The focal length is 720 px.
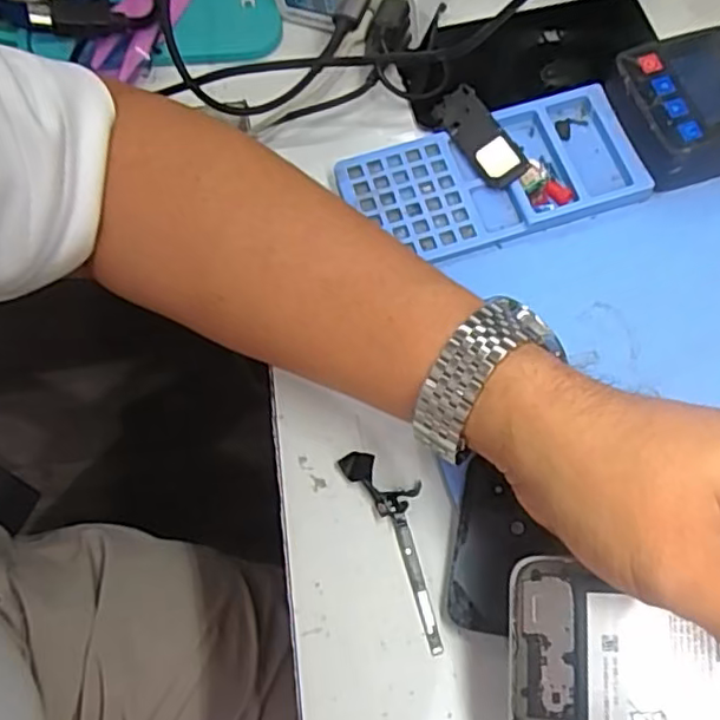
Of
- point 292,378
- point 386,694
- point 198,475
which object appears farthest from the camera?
point 198,475

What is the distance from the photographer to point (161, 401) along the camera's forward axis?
1.171 m

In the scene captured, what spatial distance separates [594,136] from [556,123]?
0.070 ft

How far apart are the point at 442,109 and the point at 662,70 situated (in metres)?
0.113

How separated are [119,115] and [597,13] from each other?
29.4 cm

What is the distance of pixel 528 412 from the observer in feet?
0.784

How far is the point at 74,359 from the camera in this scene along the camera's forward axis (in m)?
1.208

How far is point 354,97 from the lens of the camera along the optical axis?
388 mm

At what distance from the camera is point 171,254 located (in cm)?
30.5

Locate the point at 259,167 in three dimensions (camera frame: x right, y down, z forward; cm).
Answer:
(-4.1, -8.1, 30.8)

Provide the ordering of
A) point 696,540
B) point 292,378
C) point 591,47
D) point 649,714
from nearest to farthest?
point 696,540, point 649,714, point 292,378, point 591,47

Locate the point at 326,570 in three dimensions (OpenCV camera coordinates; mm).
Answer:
(-14, 91, 310)

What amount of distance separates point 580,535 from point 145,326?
104.2 cm

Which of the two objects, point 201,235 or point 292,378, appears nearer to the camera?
point 201,235

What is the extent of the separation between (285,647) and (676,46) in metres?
0.426

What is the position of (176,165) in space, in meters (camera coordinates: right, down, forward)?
(-0.075, -0.080, 0.307)

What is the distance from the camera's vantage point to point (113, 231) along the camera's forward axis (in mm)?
312

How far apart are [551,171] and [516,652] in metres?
0.234

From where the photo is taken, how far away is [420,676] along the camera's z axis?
291mm

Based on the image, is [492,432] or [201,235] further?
[201,235]

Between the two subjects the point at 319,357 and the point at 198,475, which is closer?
the point at 319,357

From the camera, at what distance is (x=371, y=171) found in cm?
36.8

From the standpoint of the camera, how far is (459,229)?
353 mm
